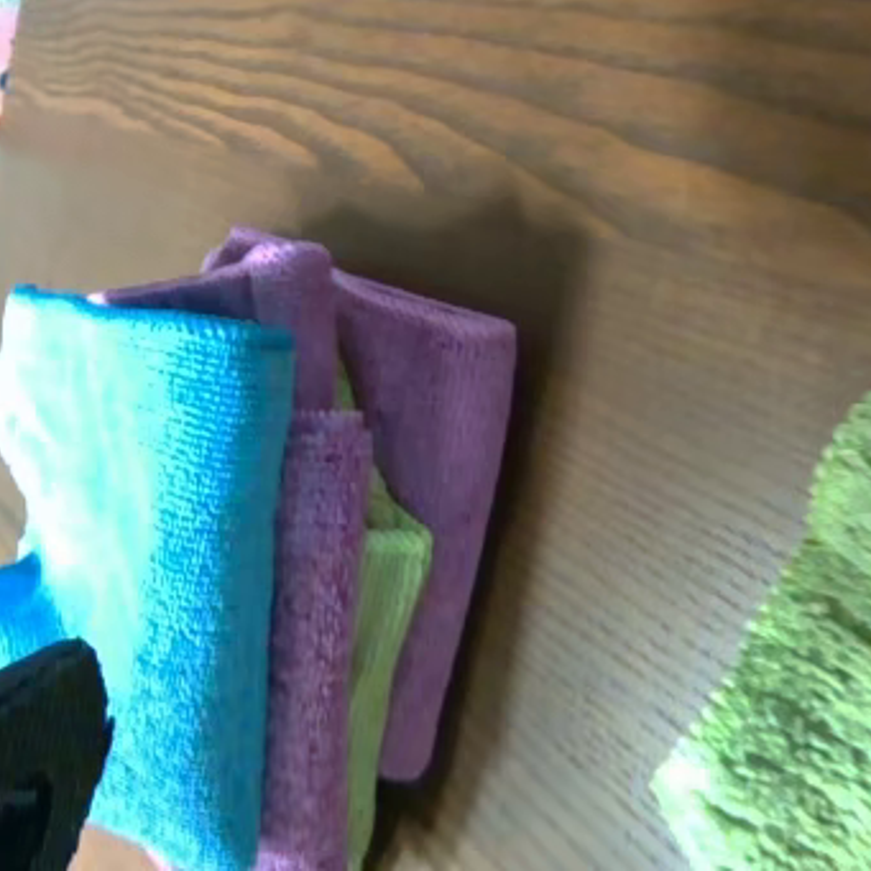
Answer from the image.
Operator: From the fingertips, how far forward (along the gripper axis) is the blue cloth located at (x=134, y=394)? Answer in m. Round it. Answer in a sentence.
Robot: For the fingertips to be even with the blue cloth located at (x=134, y=394), the arm must advance 0.09 meters.
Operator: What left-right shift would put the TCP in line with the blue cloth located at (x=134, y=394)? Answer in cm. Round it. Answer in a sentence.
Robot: I need to move sideways to line up with the blue cloth located at (x=134, y=394), and the move is 8 centimeters left.
